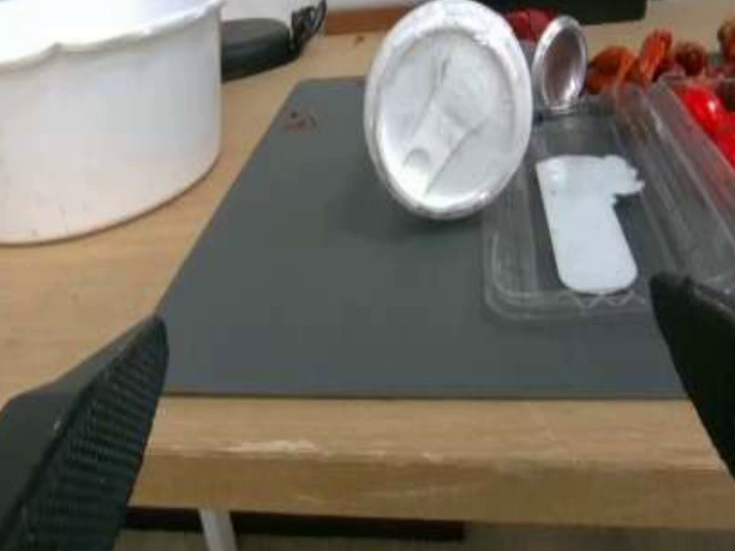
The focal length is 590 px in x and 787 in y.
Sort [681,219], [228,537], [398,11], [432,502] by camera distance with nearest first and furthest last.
1. [432,502]
2. [681,219]
3. [398,11]
4. [228,537]

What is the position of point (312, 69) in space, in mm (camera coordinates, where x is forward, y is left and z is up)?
(635, 60, 169)

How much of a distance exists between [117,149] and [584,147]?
289 mm

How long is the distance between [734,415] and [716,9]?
73.6 centimetres

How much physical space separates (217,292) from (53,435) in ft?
0.72

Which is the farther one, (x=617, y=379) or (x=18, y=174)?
(x=18, y=174)

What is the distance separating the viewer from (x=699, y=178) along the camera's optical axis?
0.29 m

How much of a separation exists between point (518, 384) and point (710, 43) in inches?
19.27

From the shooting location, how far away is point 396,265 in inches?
11.79

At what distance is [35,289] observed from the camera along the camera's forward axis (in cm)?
32.2

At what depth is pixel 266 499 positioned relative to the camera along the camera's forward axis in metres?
0.22

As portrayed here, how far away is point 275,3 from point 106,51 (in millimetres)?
514

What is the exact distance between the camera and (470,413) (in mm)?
218

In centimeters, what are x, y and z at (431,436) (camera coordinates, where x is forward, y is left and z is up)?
(21.1, -2.3, -4.3)

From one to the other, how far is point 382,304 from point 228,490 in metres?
0.10

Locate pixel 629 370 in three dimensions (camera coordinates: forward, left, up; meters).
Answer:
(0.223, -0.099, -0.027)

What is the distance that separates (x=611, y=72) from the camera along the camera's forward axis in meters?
0.43

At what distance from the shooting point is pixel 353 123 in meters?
0.47

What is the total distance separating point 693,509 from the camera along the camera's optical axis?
0.19 m

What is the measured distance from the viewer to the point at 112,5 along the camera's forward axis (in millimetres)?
489

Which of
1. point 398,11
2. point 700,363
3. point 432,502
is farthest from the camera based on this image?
point 398,11

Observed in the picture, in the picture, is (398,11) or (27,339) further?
(398,11)
